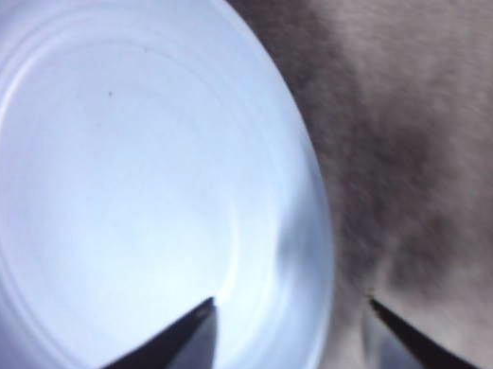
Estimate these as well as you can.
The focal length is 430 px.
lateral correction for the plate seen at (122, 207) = left
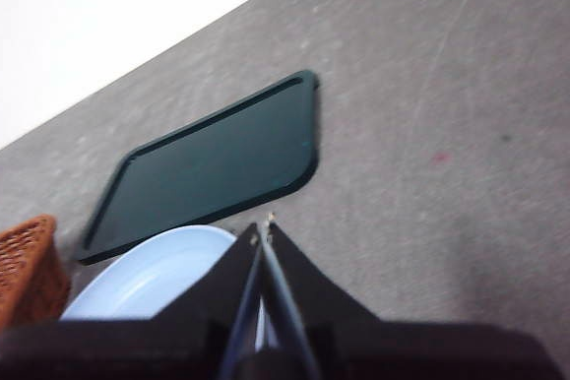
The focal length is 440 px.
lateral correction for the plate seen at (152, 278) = left
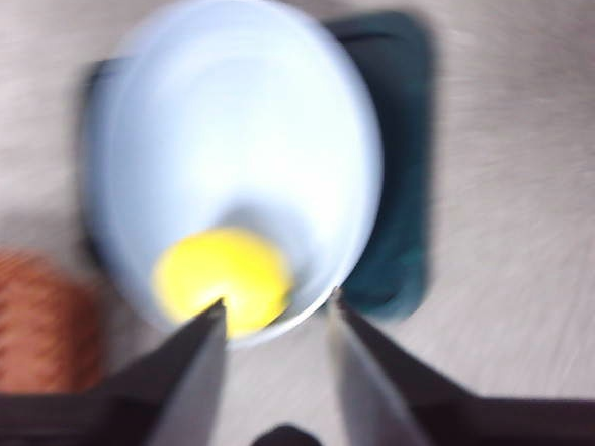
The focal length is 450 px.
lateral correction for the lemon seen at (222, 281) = left
